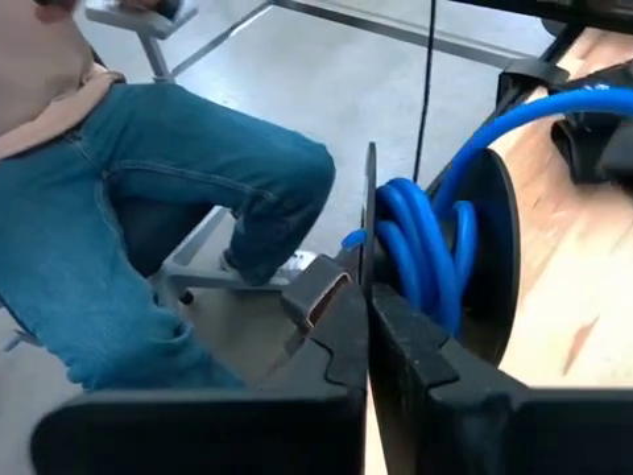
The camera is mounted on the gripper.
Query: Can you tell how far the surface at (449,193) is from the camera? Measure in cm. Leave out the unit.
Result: 12.4
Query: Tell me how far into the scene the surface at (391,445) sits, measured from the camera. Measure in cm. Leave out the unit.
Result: 8.0
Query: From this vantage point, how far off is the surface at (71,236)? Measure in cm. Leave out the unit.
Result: 61.8
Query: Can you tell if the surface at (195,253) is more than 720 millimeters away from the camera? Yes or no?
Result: Yes
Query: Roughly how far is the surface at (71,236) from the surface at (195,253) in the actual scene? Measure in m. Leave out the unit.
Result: 0.656
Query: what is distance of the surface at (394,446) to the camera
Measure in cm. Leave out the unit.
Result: 7.7
